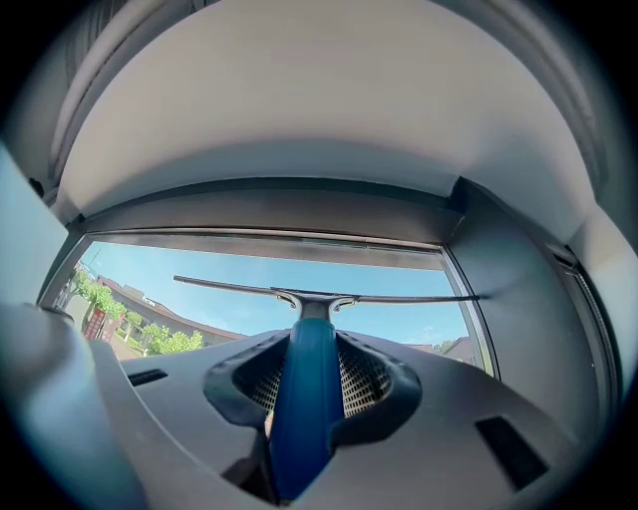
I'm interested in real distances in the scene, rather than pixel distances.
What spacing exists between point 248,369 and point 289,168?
247mm

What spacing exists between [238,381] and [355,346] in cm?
6.4

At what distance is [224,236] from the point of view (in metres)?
0.252

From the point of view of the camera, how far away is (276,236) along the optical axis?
0.811 ft

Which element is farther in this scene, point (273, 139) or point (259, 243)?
point (259, 243)

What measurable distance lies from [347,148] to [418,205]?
14.2 cm

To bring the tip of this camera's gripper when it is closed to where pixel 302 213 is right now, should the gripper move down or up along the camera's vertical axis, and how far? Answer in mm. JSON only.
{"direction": "up", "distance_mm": 124}

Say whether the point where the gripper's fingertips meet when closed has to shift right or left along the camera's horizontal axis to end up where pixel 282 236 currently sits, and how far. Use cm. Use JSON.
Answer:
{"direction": "left", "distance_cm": 5.3}

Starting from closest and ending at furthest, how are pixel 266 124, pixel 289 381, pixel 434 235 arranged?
1. pixel 289 381
2. pixel 266 124
3. pixel 434 235

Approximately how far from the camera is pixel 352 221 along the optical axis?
0.736ft

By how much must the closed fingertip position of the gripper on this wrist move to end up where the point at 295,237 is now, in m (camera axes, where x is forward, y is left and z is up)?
(0.139, 0.030, 0.089)

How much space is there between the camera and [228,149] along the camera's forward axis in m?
0.184

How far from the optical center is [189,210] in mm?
234

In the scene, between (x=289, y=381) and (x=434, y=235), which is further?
(x=434, y=235)

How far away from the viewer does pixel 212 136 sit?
165mm

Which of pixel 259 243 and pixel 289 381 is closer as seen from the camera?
pixel 289 381

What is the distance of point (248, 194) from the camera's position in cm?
22.3

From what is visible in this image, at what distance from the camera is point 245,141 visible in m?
0.176

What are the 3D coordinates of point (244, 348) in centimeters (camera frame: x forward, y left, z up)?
(7.5, 4.3, -5.2)

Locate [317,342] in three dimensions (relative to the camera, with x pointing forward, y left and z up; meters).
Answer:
(0.088, 0.000, -0.053)

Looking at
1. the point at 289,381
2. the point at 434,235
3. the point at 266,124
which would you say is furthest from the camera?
the point at 434,235

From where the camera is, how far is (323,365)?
7.6cm

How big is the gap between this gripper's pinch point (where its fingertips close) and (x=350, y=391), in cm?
5.4

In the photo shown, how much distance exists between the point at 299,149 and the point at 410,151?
6.33 inches

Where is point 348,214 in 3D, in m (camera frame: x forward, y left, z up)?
(0.223, -0.047, 0.068)

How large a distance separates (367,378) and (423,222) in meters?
0.243

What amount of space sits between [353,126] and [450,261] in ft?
0.863
